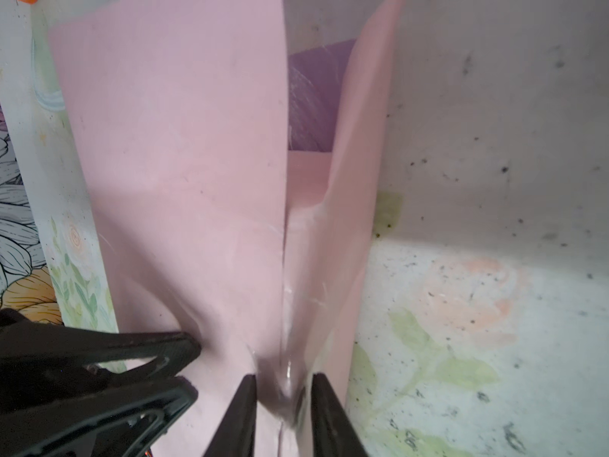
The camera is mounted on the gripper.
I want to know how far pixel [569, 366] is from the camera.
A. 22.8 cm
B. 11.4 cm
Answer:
B
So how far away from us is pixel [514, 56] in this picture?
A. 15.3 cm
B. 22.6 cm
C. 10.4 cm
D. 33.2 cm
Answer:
C
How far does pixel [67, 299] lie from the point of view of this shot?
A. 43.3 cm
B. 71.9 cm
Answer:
A
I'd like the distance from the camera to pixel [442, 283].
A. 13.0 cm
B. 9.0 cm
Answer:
A
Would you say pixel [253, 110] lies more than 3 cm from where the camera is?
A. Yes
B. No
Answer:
A
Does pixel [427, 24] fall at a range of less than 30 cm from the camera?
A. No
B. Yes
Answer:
B
